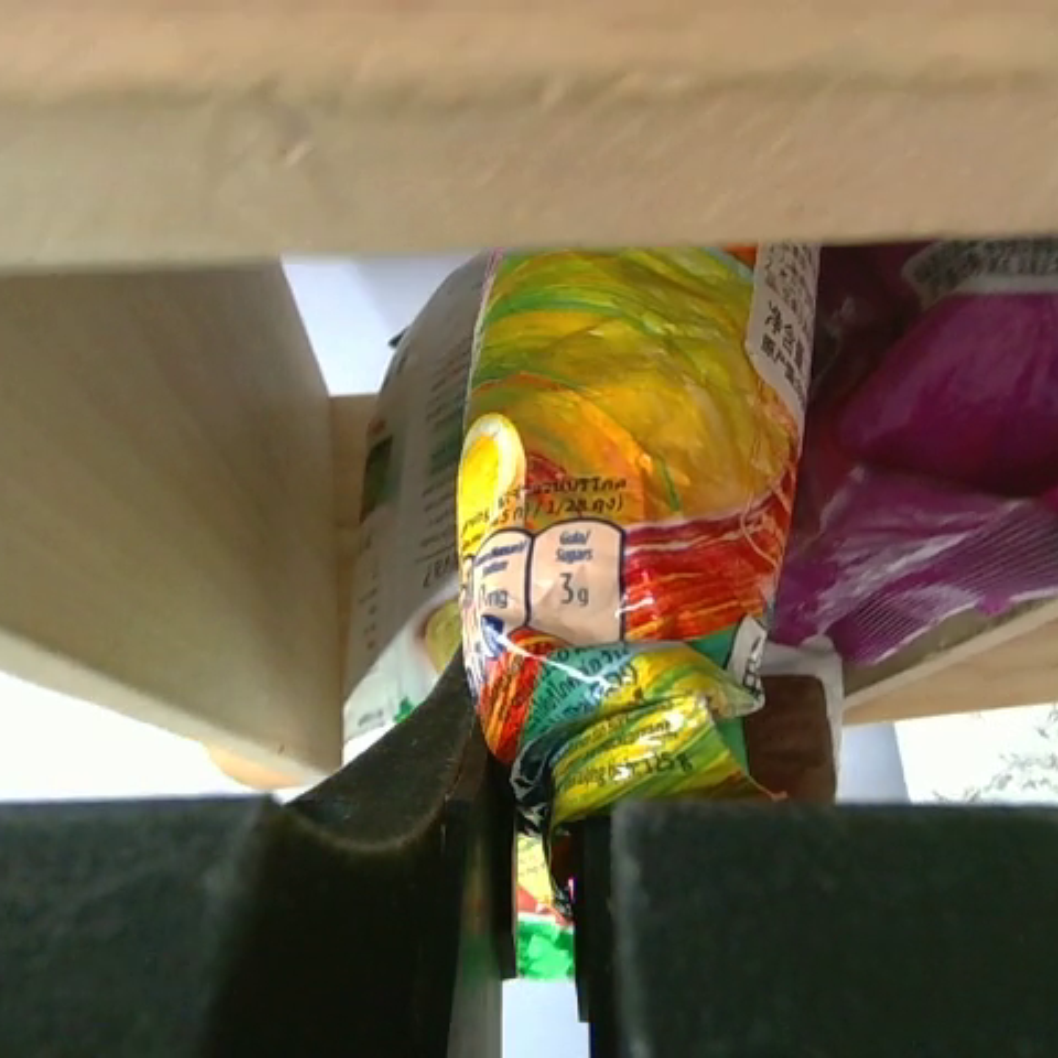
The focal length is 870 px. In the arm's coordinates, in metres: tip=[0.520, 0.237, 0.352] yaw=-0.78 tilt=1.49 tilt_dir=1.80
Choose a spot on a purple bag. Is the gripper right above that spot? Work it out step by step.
Purple bag: at (1006, 384)
Where the gripper would land: (556, 647)
Error right in the image: about 0.010 m
Error up in the image: about 0.045 m
Image right, in the arm's axes = (cos(yaw), sin(yaw)) = (cos(-0.78), sin(-0.78)) = (0.711, -0.703)
Image up, in the arm's axes = (-sin(yaw), cos(yaw)) = (0.703, 0.711)
Move = error right * image right + error up * image up = 0.010 * (0.711, -0.703) + 0.045 * (0.703, 0.711) = (0.039, 0.025) m
Goal = tip + move = (0.520, 0.237) + (0.039, 0.025) = (0.559, 0.262) m
Distance to move = sqrt(0.039^2 + 0.025^2) = 0.046 m
Lined up (within 0.02 m)? 0.046 >= 0.02, so no
